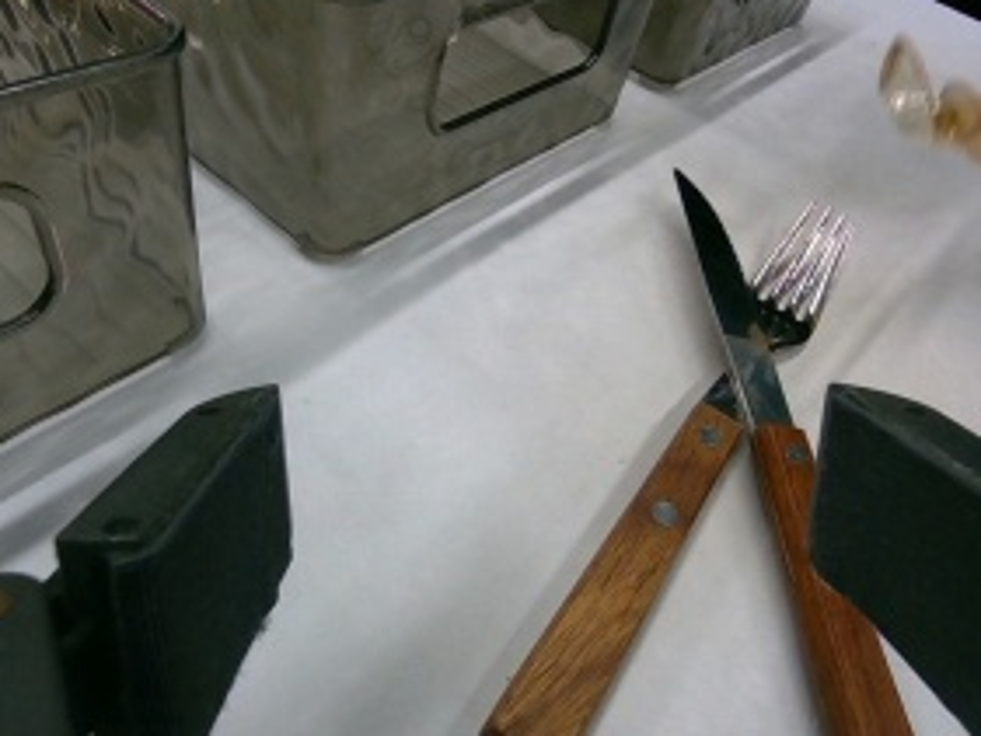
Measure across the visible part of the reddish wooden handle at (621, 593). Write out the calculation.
Actual size ≈ 1.5 cm
Edge pixels: (584, 570), (646, 609)
Size in the image = √((646 - 584)² + (609 - 570)²) = 73 px
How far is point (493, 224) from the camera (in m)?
0.241
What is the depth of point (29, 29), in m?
0.177
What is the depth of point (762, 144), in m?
0.311
